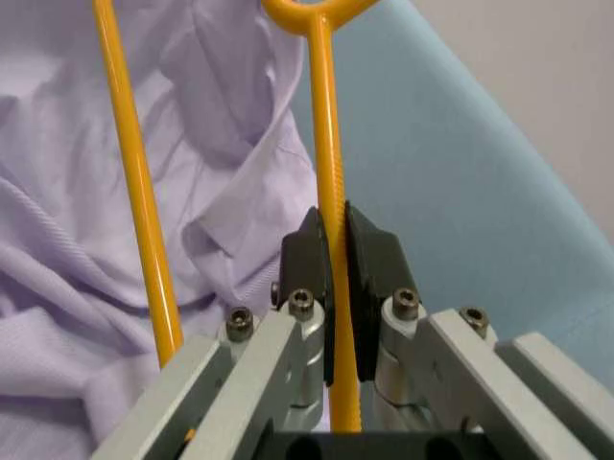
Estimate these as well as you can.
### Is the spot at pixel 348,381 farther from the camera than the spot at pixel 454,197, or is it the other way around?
the spot at pixel 454,197

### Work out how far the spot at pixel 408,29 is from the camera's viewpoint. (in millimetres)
556mm

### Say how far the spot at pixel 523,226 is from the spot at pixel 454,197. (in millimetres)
111mm

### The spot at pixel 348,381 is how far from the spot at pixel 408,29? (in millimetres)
563mm

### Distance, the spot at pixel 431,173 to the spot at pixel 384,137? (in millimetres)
99mm

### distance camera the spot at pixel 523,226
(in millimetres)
508mm

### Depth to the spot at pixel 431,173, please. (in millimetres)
558mm

